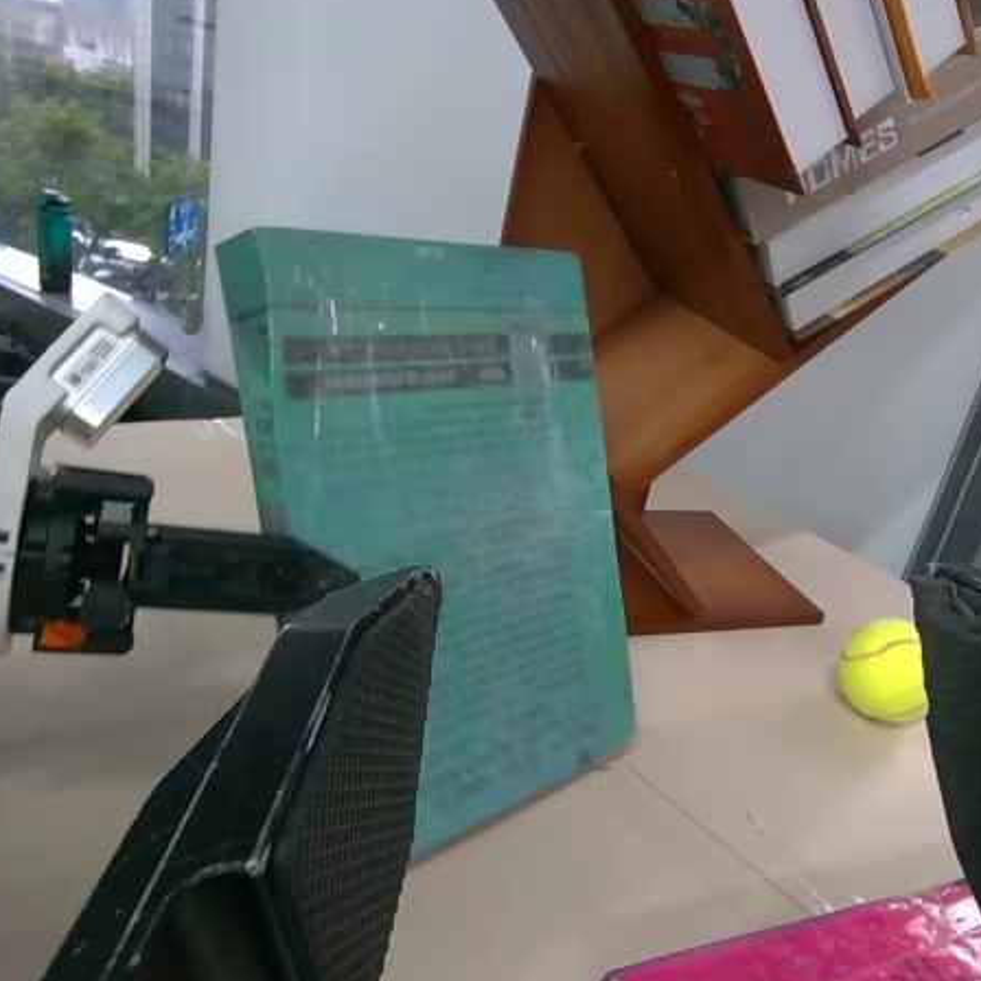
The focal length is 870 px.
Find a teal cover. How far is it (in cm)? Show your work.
Pixel: (419, 388)
Opposite edges: (394, 238), (490, 817)
Apparent size = √((490 - 394)² + (817 - 238)²) = 587 px
Actual size ≈ 23.8 cm
Depth = focal length · actual size / apparent size = 870 · 23.8 / 587 = 35.3 cm
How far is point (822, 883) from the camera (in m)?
0.37
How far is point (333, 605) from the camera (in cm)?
8.6
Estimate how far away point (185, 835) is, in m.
0.06
